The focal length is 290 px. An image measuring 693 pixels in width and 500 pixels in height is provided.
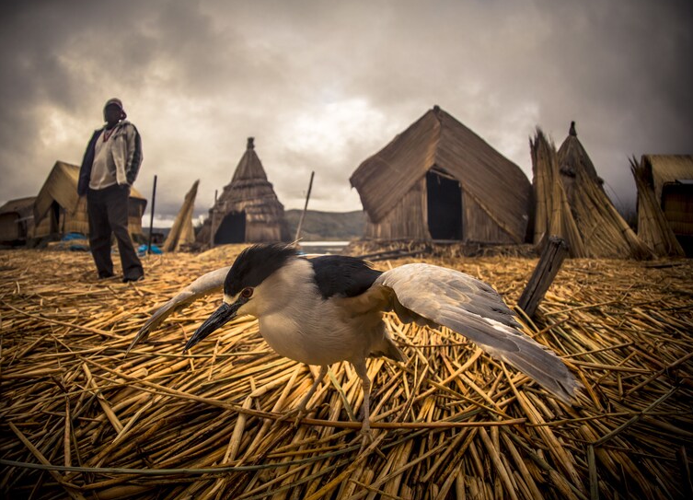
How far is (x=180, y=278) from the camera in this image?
4006 millimetres

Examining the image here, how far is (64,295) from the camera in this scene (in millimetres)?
2949

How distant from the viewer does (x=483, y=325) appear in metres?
0.95

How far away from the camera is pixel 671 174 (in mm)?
8467

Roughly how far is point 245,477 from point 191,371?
34.0 inches

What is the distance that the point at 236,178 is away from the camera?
12969mm

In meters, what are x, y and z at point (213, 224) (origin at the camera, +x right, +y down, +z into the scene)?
(-5.82, -1.12, 12.48)

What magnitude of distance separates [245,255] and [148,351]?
3.92 ft

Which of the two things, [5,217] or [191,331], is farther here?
[5,217]

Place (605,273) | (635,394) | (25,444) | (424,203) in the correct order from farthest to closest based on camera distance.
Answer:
(424,203) > (605,273) > (635,394) > (25,444)

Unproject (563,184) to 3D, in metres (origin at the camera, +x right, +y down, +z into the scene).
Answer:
(4.83, -1.45, 6.44)

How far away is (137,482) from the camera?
106 centimetres

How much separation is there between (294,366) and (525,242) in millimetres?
6903

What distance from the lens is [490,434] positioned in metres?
1.33

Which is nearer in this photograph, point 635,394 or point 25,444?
point 25,444

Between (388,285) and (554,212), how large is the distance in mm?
5983

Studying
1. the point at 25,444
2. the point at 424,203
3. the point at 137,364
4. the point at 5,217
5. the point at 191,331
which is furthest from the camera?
the point at 5,217

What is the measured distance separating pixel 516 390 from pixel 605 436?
15.1 inches

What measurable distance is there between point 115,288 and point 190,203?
426 inches

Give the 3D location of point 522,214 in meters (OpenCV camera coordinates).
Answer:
(4.28, -0.87, 7.04)

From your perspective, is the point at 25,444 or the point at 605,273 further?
the point at 605,273

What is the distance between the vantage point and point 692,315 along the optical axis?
2.18m

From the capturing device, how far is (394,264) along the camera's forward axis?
5256 millimetres
